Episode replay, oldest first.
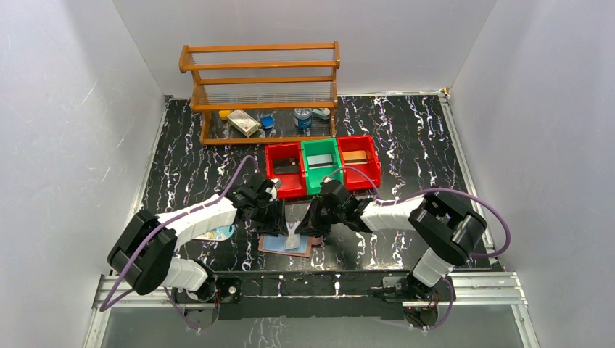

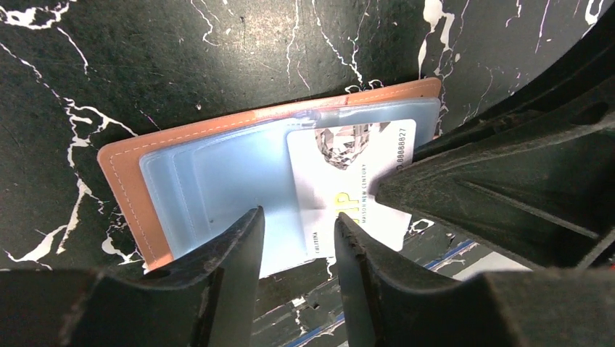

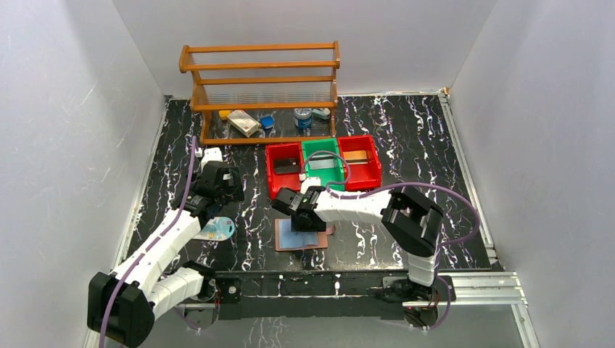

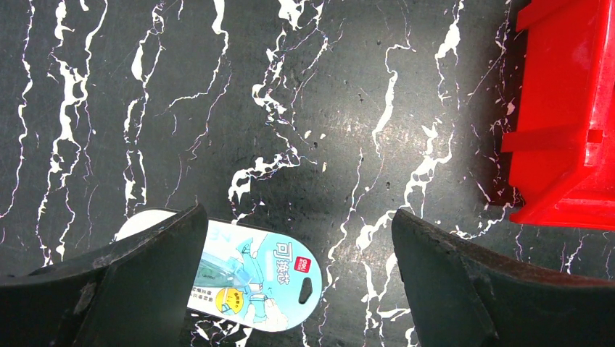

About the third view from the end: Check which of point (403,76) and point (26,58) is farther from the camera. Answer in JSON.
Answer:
{"answer": "point (403,76)"}
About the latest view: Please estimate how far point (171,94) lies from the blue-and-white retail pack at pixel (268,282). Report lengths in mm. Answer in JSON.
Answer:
{"answer_mm": 168}
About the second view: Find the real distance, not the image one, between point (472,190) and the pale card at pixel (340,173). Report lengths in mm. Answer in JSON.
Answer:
{"answer_mm": 54}
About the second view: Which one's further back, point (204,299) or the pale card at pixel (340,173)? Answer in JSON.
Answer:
{"answer": "pale card at pixel (340,173)"}
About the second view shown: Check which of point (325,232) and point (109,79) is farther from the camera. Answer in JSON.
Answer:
{"answer": "point (325,232)"}
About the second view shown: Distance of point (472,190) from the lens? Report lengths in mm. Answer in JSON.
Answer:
{"answer_mm": 126}
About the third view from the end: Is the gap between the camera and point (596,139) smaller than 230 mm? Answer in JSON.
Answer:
{"answer": true}
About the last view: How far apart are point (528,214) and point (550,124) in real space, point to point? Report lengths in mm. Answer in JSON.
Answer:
{"answer_mm": 58}
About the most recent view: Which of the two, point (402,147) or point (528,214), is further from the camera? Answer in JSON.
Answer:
{"answer": "point (402,147)"}
